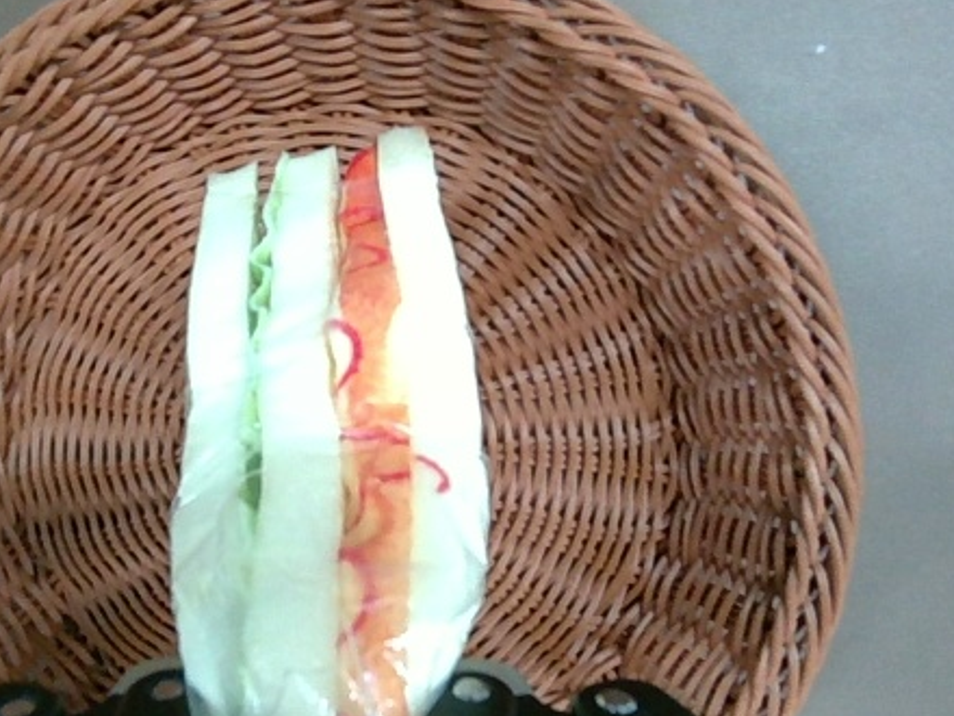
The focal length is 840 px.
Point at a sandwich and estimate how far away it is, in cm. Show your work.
Location: (332, 491)
Edge pixels: (177, 501), (489, 489)
Size in the image = sqrt((489 - 177)**2 + (501 - 489)**2) = 312 px
Real size ~ 5.0 cm
Depth = focal length * real size / size in the image = 840 * 5.0 / 312 = 13.5 cm
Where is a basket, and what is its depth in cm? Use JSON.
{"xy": [653, 317], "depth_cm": 26.2}
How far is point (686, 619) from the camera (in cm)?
25.3
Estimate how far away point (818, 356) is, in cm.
21.8
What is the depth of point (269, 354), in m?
0.145
